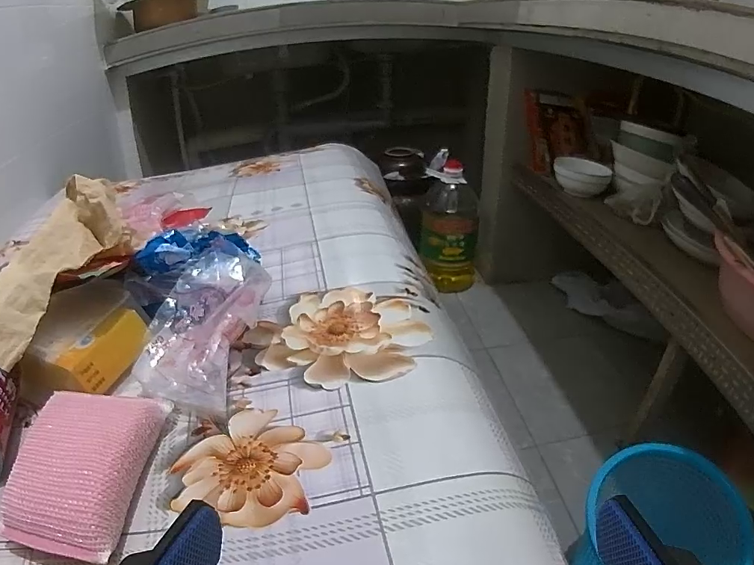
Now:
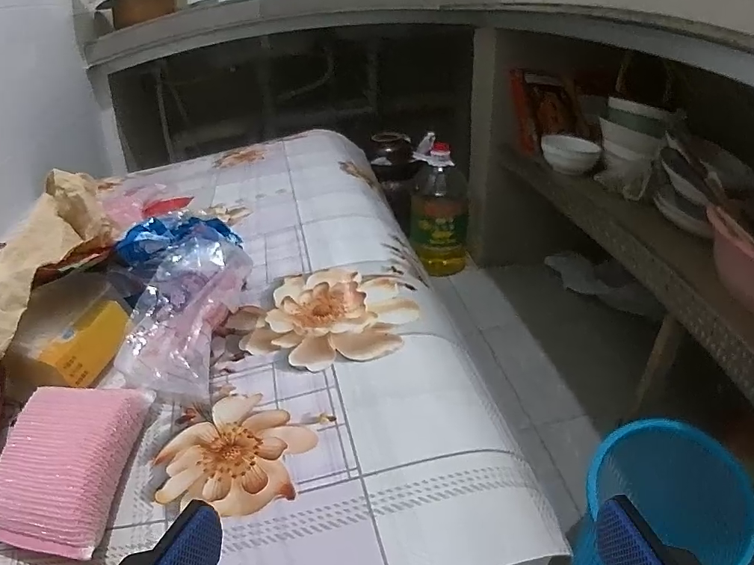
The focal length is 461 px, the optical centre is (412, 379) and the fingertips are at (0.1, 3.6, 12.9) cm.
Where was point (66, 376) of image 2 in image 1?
[82, 381]
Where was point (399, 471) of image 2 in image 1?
[409, 491]
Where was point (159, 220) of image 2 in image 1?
[179, 233]
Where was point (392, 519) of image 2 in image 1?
[401, 535]
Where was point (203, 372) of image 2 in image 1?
[220, 385]
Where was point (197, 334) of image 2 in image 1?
[215, 347]
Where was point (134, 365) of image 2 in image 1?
[151, 374]
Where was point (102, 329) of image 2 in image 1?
[120, 337]
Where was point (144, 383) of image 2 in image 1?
[161, 393]
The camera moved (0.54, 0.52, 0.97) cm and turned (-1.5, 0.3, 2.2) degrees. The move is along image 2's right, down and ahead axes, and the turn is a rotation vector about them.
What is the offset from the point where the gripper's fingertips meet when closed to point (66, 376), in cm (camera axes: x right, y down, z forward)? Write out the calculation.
In image 1: (82, 381)
Lens distortion: too large to triangulate
Depth ≈ 23.3 cm
Right of the camera ≈ -22.1 cm
Down from the camera ≈ -0.2 cm
From the fingertips = (right, down, depth) - fingertips = (-22.1, -0.2, 23.3) - (0.1, 3.6, 12.9) = (-22.2, -3.8, 10.4) cm
Is that point where the fingertips would close? no
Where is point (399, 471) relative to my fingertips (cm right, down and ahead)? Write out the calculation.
In image 1: (409, 491)
Lens distortion: small
Without the rotation = (409, 491) rotated by (1.5, -0.3, -2.2) degrees = (411, 478)
Parallax in x = 411 - 399 = 12 px
Pixels from centre = 411 - 412 = -1 px
Depth = (focal length * move right - pixels from centre * move ahead) / parallax = (461 * 0.54 - (-1) * 0.97) / 12 = (248.94 - (-0.97)) / 12 = 249.91 / 12 = 20.8 cm
Right of the camera = (x - centre x) * depth / focal length = (399 - 412) * 20.8 / 461 = -0.6 cm
Down from the camera = (y - centre y) * depth / focal length = (471 - 379) * 20.8 / 461 = 4.2 cm
From the fingertips = (right, down, depth) - fingertips = (-0.6, 4.2, 20.8) - (0.1, 3.6, 12.9) = (-0.7, 0.6, 7.9) cm
Is that point where the fingertips would close? no
